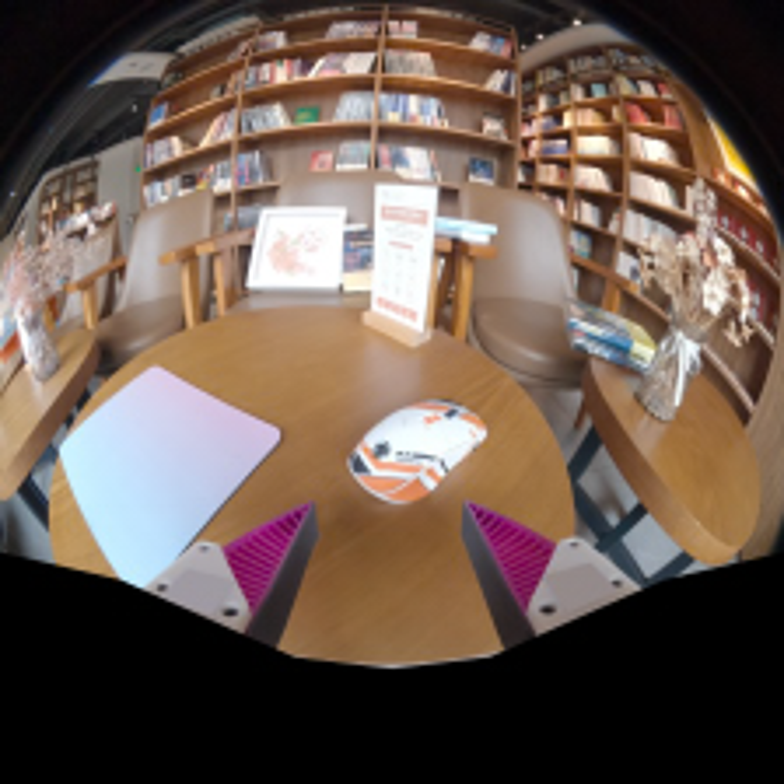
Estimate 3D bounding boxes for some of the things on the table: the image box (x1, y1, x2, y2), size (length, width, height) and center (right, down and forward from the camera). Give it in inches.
1. white orange computer mouse: [346, 399, 486, 504]; [4.5, 2.3, 1.5]; [1.0, 1.8, 9.5] in

